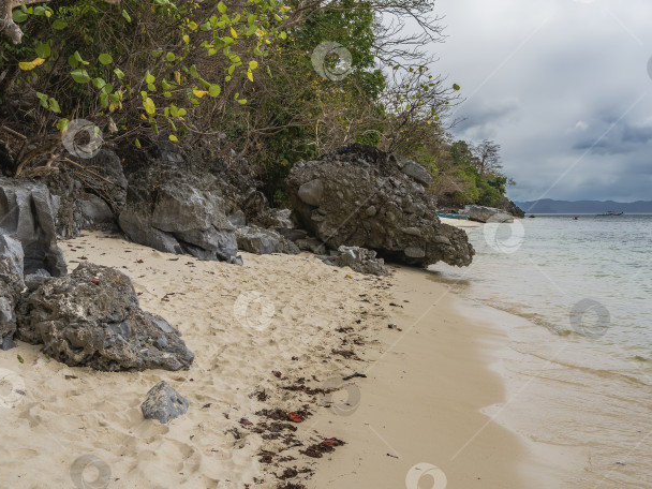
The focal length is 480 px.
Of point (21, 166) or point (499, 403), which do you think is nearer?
point (499, 403)

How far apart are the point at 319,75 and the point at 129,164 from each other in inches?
277

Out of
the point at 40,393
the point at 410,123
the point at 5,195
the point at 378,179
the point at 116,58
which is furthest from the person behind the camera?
the point at 410,123

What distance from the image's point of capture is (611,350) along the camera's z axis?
19.7 ft

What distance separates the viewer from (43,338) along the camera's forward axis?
132 inches

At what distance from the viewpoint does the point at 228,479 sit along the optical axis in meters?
2.49

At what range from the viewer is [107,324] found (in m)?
3.51

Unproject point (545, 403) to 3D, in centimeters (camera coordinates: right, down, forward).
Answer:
(187, 136, 411)

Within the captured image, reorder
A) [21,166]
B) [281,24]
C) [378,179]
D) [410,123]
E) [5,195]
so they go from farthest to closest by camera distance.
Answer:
[410,123] → [378,179] → [281,24] → [21,166] → [5,195]

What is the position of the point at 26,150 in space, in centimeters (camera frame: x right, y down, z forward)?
(-394, -123, 617)

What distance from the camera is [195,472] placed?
249 cm

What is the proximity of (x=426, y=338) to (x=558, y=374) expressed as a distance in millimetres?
1456

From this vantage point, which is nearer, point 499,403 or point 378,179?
point 499,403

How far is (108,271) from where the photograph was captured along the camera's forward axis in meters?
3.91

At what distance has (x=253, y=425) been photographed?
3.12 metres

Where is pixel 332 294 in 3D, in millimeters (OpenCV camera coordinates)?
(102, 751, 7196)

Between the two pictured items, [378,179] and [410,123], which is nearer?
[378,179]

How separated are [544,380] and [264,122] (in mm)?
9718

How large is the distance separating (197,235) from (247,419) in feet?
15.9

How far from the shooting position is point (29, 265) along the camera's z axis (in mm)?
4664

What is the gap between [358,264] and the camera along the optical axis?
384 inches

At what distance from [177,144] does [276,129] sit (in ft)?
13.2

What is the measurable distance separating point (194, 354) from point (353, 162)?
8.39 metres
